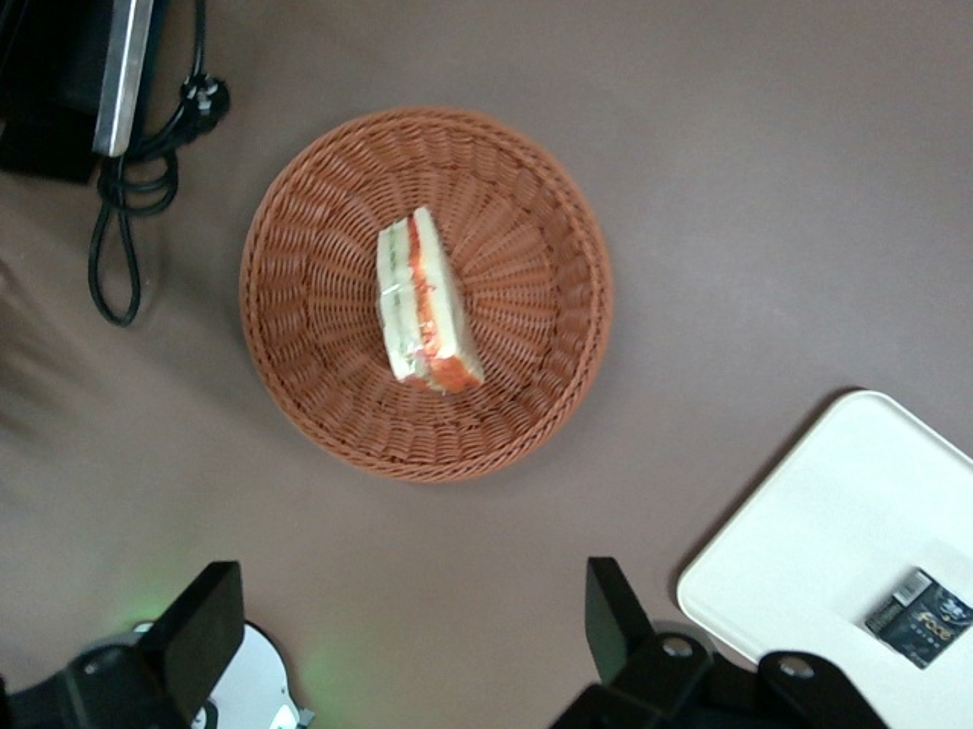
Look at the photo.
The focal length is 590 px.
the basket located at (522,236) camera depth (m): 0.484
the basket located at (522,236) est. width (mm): 289
